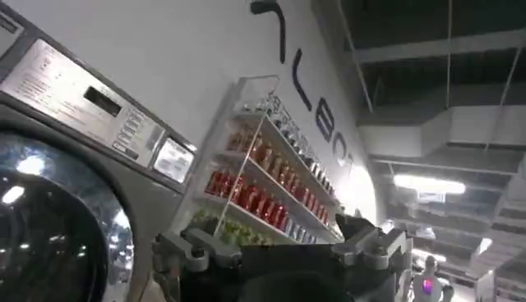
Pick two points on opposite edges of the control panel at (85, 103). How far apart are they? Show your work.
True size ≈ 10.7 cm
Endpoints: (72, 128), (98, 80)
Size in pixels = √((98 - 72)² + (128 - 80)²) = 55 px
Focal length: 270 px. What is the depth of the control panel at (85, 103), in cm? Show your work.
Depth = focal length × true size / size in pixels = 270 × 10.7 / 55 = 52.5 cm
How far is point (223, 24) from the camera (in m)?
2.052
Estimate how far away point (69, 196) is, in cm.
53.2
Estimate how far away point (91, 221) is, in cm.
57.1
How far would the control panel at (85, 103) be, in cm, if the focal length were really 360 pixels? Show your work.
Depth = focal length × true size / size in pixels = 360 × 10.7 / 55 = 70.0 cm
